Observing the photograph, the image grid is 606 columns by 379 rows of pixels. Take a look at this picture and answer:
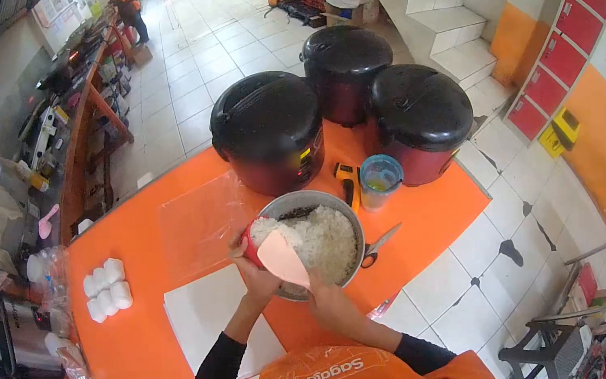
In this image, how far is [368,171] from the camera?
528mm

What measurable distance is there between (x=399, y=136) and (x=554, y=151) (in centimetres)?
220.6

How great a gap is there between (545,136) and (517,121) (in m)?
0.329

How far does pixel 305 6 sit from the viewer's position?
2.385 metres

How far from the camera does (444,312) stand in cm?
117.4

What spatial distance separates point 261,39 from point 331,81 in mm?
2316

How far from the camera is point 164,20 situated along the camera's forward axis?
3.034m

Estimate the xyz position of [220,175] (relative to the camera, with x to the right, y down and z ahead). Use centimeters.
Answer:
(-26.1, -4.3, 76.5)

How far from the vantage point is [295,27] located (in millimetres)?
2466

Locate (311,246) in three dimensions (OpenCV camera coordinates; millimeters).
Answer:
(18, 129, 558)

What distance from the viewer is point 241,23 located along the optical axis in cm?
259.3

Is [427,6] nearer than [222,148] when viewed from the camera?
No

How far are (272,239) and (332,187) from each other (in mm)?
317

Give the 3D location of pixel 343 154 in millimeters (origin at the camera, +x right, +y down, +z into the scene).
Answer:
(118, -101, 721)

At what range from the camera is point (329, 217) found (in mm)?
564

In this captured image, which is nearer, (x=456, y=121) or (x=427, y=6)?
(x=456, y=121)

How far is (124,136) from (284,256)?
7.758ft

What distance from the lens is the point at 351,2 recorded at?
2039 mm

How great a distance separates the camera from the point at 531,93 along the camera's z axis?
127.5cm

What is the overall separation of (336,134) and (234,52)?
224.2 cm
